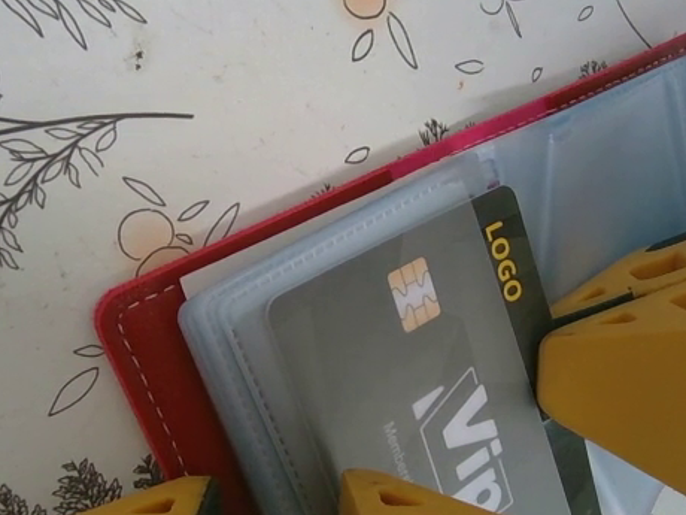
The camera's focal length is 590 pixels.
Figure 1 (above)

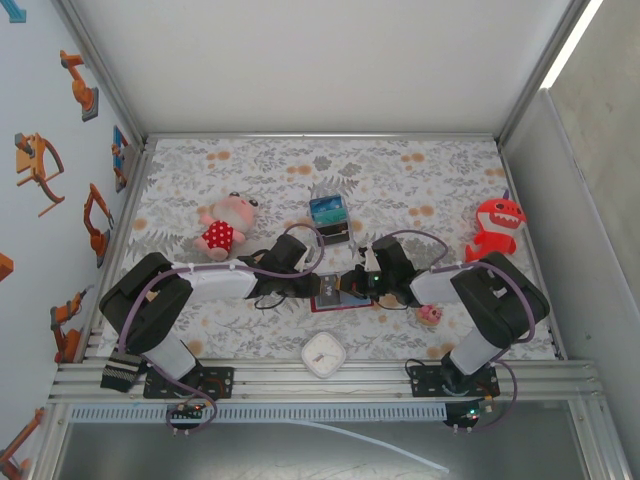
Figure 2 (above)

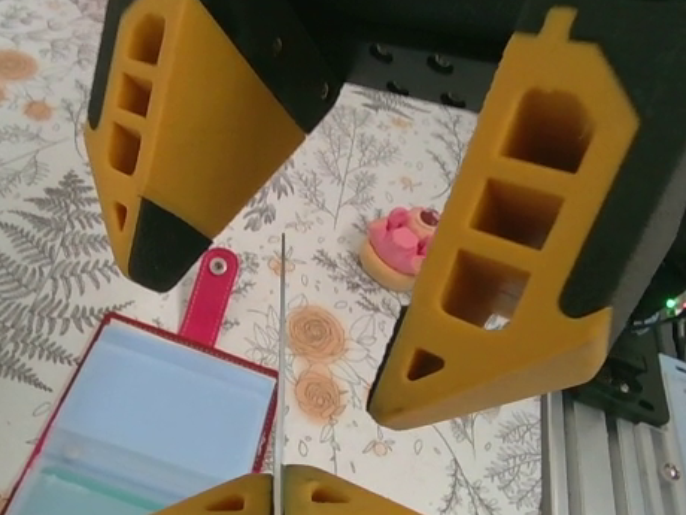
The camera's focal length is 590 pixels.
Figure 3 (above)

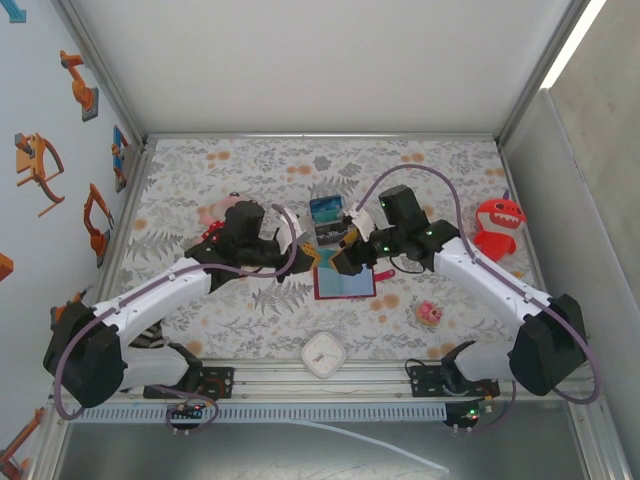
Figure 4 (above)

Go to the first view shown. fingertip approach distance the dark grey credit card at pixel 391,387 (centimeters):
1.3
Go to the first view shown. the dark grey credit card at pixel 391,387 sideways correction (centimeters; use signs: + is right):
+1.9
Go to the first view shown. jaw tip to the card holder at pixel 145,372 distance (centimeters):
3.0
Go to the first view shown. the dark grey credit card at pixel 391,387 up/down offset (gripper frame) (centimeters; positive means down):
-1.3
